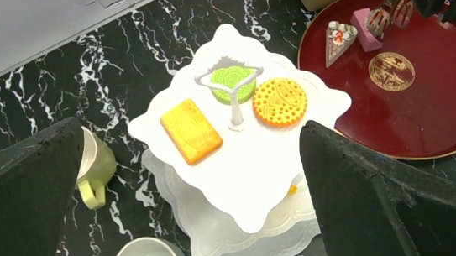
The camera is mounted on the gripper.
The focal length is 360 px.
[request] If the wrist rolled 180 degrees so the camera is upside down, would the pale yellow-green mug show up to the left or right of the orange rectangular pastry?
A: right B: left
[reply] A
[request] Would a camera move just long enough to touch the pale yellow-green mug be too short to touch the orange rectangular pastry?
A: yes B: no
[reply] B
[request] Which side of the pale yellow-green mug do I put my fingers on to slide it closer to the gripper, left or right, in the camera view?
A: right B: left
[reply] B
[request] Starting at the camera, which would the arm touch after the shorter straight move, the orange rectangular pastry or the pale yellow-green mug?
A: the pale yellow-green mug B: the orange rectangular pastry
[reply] B
